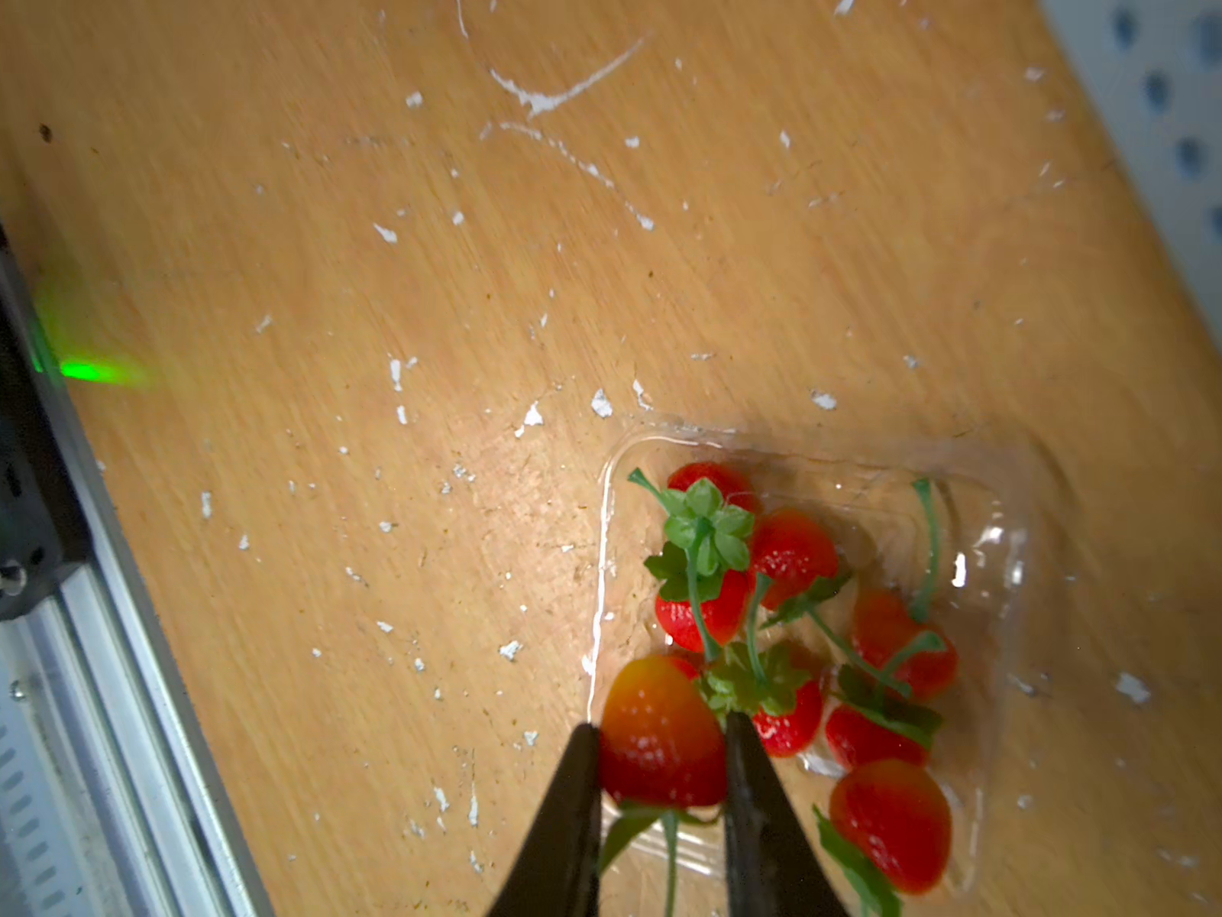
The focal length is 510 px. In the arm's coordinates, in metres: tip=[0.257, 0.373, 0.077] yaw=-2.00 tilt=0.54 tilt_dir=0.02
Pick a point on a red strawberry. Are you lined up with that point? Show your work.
Red strawberry: at (661, 766)
Spot straight below the gripper: (643, 749)
Error right in the picture ≈ 0.006 m
Error up in the picture ≈ 0.004 m
Picture right, in the arm's axes = (cos(yaw), sin(yaw)) = (cos(-2.00), sin(-2.00)) = (-0.416, -0.909)
Picture up, in the arm's axes = (-sin(yaw), cos(yaw)) = (0.909, -0.416)
Move = error right · picture right + error up · picture up = 0.006 · (-0.416, -0.909) + 0.004 · (0.909, -0.416) = (0.001, -0.007) m
Target = tip + move = (0.257, 0.373) + (0.001, -0.007) = (0.258, 0.366) m
Distance to move = √(0.001² + (-0.007)²) = 0.007 m
Lined up (within 0.02 m)? 0.007 < 0.02, so yes
